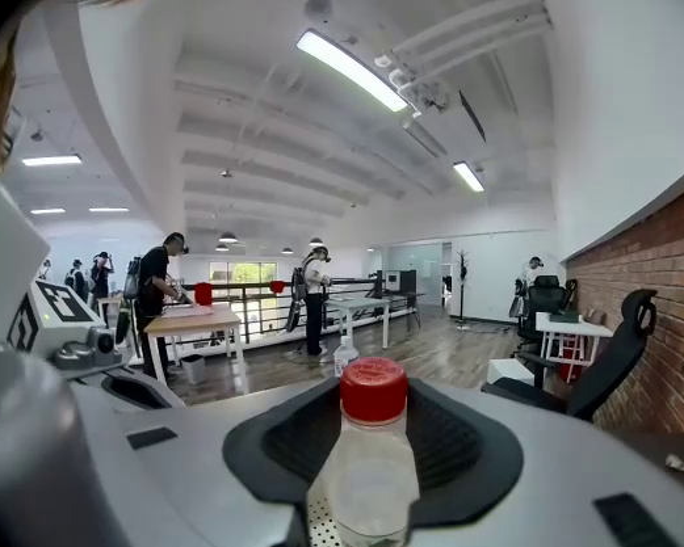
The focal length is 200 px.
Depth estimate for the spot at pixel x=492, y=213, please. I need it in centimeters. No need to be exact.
369 cm.
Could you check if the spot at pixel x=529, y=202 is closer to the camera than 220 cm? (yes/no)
No
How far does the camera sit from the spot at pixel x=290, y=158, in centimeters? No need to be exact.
It's about 370 cm away.
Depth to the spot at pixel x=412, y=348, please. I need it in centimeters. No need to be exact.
About 283 cm.
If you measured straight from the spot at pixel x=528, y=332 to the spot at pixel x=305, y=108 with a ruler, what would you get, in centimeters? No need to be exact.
Approximately 421 cm.
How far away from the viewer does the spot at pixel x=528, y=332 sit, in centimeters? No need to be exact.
Around 172 cm.
